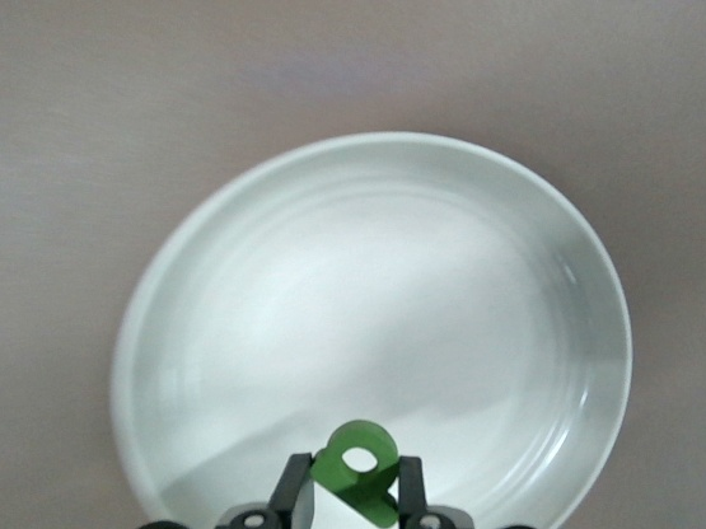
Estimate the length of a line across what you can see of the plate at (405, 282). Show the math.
True size ≈ 18.9 cm
Edges: (120, 332), (629, 335)
Size in the image = √((629 − 120)² + (335 − 332)²) = 509 px
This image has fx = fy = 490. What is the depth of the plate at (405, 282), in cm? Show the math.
Depth = focal length × true size / size in the image = 490 × 18.9 / 509 = 18.2 cm
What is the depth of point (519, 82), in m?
0.19
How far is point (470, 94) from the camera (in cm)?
18.8
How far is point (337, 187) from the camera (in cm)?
17.7
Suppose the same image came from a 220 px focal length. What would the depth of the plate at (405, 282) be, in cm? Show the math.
Depth = focal length × true size / size in the image = 220 × 18.9 / 509 = 8.2 cm
